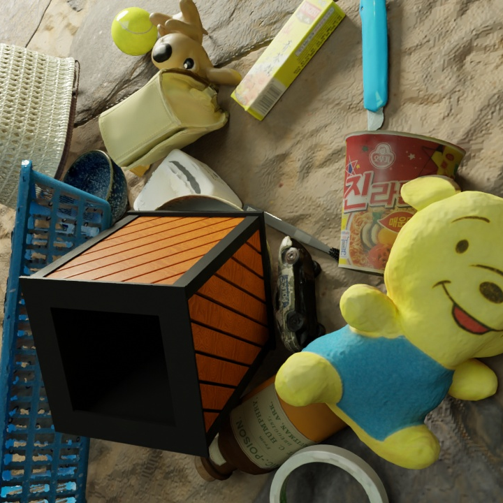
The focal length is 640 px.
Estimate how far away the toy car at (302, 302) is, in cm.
60.0
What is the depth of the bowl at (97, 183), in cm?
84.7
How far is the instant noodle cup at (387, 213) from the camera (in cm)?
53.7
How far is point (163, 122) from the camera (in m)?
0.72
